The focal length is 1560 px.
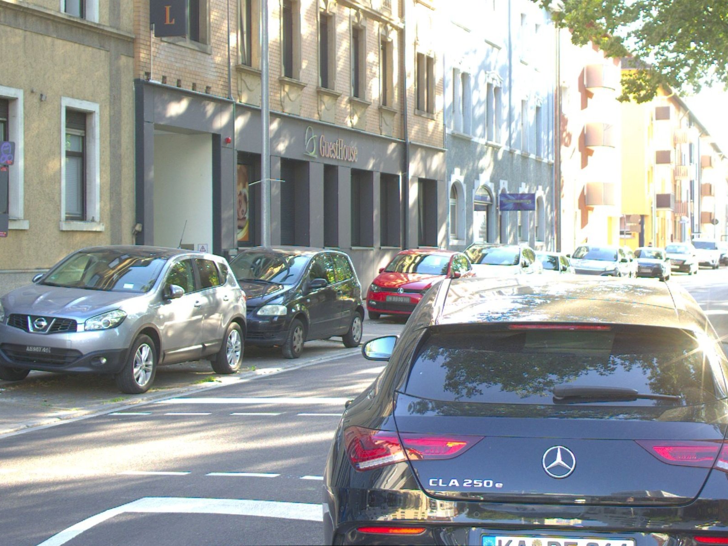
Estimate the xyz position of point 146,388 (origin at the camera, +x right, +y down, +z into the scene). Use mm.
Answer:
(-2393, 1262, 17124)

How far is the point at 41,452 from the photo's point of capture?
12.6m

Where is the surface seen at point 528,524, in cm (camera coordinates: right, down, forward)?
(53, 81, 506)

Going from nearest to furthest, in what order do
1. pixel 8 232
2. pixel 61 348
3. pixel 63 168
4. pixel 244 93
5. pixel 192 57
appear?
pixel 61 348 → pixel 8 232 → pixel 63 168 → pixel 192 57 → pixel 244 93

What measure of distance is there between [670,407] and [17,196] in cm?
1784

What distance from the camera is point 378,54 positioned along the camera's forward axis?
40323mm

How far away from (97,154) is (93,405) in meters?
10.5

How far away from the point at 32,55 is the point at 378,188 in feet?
59.0

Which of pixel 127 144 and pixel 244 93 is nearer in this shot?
pixel 127 144

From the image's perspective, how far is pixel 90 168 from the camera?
2598cm

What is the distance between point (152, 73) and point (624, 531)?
2325 centimetres

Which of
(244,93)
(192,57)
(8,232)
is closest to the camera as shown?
(8,232)

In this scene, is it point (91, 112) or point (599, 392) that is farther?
point (91, 112)

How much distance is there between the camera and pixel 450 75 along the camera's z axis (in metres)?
46.7

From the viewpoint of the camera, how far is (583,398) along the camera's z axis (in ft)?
16.9

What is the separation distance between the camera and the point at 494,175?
5245cm

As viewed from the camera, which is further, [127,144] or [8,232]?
[127,144]

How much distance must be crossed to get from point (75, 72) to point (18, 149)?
3414 millimetres

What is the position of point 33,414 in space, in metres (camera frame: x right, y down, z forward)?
(-3.25, 1.39, 15.34)

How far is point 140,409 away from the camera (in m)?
16.0

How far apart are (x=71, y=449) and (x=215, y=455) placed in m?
1.40

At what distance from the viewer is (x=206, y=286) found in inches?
740

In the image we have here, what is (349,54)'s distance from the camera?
37931 mm
